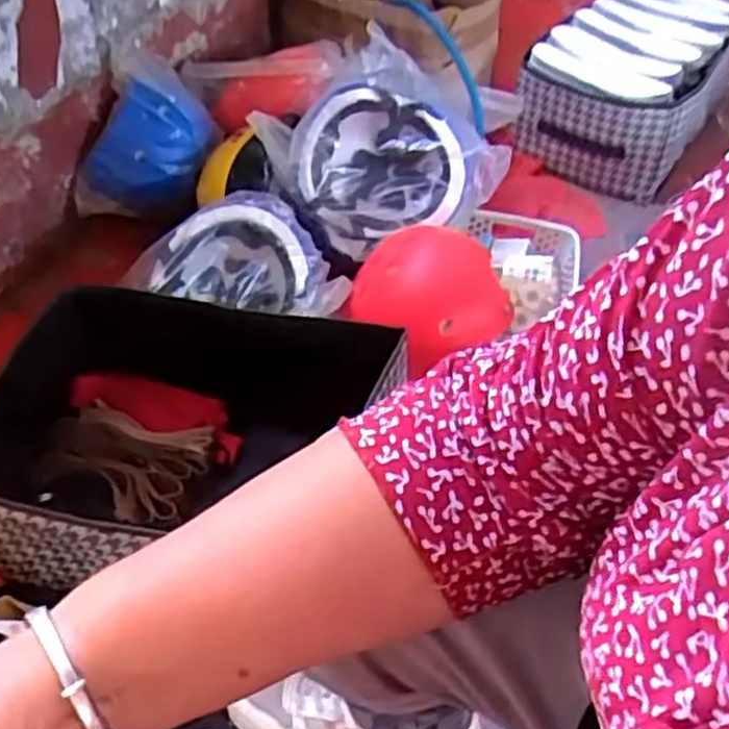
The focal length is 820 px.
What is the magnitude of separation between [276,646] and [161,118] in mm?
995

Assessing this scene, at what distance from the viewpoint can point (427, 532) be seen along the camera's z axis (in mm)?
348

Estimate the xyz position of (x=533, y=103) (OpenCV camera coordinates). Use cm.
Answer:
(28.9, -44.6, 140.8)

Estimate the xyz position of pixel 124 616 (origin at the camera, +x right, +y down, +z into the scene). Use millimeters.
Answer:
(-92, 96, 309)

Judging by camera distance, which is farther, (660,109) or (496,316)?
(660,109)

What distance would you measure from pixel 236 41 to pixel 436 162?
51.6 centimetres

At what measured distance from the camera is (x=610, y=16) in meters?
1.481

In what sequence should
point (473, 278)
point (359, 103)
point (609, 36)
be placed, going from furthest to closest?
point (609, 36) → point (359, 103) → point (473, 278)

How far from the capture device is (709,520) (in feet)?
0.886

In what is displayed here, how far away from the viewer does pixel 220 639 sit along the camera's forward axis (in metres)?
0.323

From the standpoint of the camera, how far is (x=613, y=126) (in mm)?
1346

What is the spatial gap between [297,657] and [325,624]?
0.060 feet

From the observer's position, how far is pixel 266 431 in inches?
40.52

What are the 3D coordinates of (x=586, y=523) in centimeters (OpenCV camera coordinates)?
(9.5, 6.8, 35.4)

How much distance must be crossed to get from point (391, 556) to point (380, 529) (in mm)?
14

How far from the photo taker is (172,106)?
116.8cm

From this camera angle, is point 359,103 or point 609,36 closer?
point 359,103

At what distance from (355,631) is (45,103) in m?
1.002

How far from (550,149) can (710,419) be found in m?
1.268

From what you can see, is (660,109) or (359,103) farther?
(660,109)

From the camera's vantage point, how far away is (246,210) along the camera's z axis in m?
1.071

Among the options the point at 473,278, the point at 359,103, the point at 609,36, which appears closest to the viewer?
the point at 473,278

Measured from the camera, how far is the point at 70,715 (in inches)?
11.60
